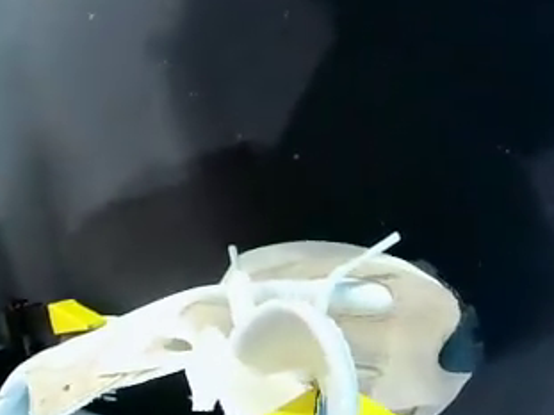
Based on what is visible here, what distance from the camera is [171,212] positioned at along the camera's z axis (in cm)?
21.4

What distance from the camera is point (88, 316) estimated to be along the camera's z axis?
0.23 meters

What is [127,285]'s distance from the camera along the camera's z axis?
23.5cm

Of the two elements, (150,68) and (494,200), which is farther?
(150,68)

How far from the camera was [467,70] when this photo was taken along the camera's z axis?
5.89 inches

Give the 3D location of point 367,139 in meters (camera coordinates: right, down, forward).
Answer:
(0.042, -0.032, 0.170)

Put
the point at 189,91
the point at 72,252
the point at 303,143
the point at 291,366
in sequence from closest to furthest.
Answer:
the point at 291,366
the point at 303,143
the point at 189,91
the point at 72,252

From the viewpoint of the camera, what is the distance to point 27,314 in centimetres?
23.6

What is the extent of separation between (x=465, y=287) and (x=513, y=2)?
0.14 m

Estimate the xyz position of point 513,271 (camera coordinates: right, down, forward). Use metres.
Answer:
(0.110, 0.028, 0.148)

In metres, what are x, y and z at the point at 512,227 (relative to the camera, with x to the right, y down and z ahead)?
(0.107, 0.007, 0.148)

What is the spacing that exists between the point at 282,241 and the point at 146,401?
0.15 metres

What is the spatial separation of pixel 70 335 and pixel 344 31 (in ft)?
0.81

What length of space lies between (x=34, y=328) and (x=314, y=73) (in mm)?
260

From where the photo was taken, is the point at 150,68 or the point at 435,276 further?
the point at 150,68

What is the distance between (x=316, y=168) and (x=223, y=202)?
0.05 m

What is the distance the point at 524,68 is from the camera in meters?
0.14

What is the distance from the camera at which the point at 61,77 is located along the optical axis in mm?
247

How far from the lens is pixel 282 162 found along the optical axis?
0.612ft

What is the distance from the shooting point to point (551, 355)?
0.14m

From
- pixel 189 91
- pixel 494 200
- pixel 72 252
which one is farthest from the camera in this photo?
pixel 72 252

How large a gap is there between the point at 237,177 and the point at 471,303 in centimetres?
13.4

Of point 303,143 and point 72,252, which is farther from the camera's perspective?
point 72,252
